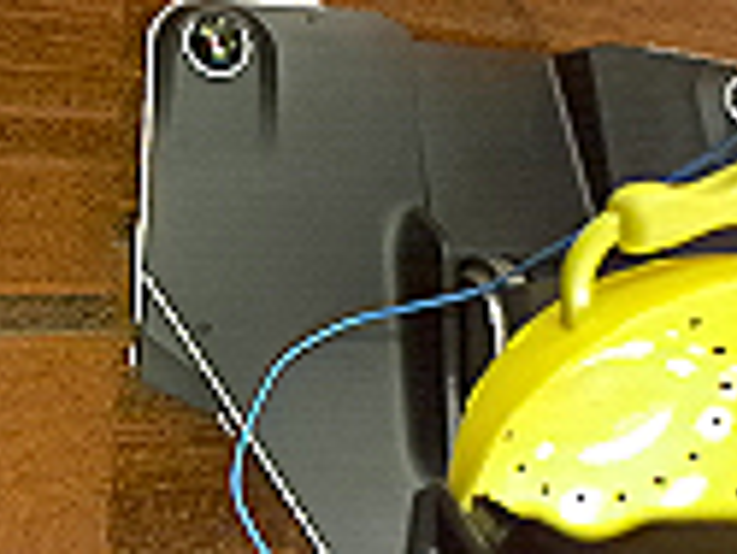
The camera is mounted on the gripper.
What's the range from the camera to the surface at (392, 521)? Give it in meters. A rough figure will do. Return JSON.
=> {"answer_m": 0.38}
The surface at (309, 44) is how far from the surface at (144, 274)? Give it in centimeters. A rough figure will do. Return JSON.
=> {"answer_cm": 25}
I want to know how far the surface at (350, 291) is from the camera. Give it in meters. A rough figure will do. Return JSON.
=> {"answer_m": 0.42}
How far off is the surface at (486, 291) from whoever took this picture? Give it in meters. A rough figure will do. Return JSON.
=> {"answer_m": 0.35}
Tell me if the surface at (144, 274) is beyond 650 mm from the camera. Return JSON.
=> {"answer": false}
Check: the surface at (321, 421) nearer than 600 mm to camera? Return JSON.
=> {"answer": true}
